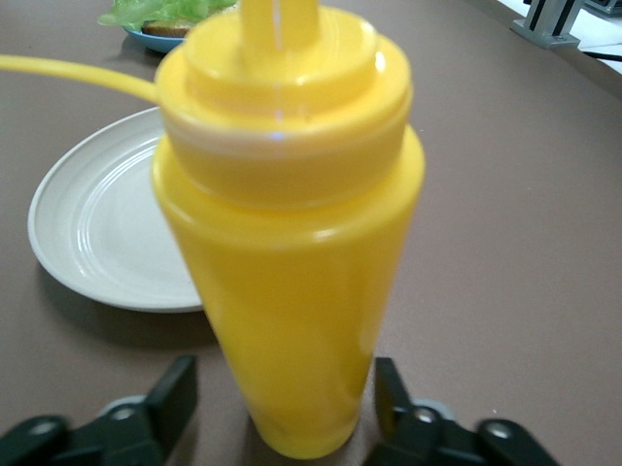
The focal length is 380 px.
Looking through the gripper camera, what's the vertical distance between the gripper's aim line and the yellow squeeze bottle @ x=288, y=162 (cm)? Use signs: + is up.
+8.1
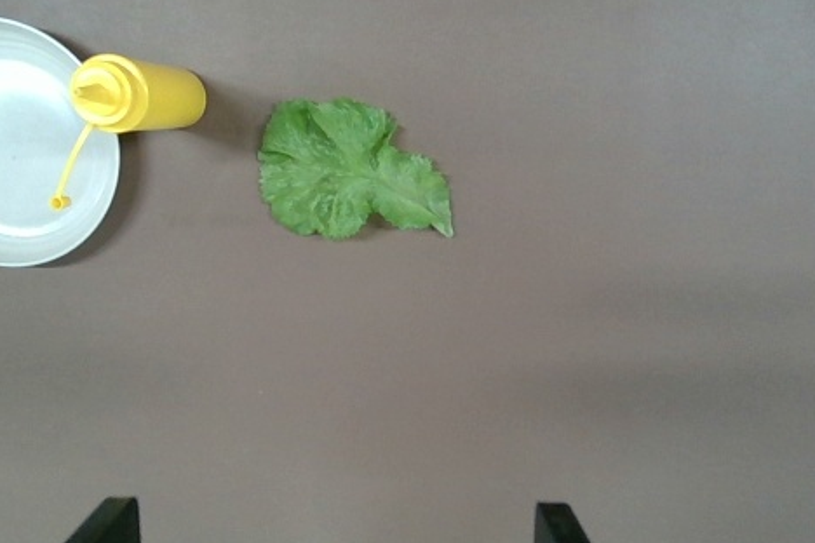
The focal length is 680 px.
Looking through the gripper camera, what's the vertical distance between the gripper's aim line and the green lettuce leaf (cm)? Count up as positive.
+9.5
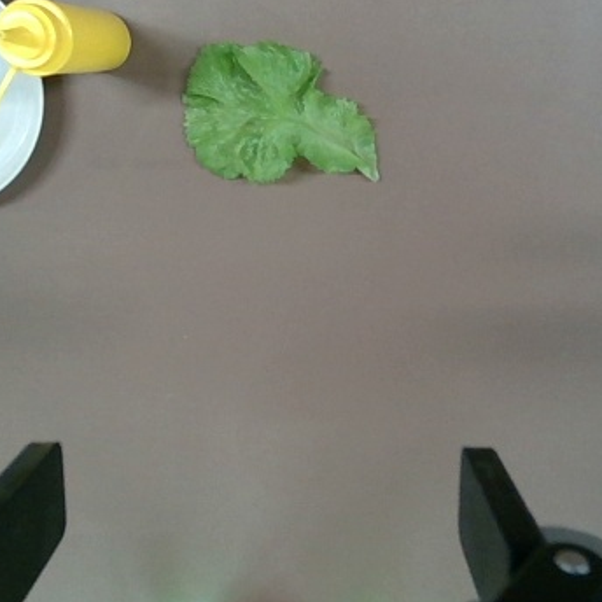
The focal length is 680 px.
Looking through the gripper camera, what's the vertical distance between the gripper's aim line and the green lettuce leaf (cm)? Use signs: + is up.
+9.8
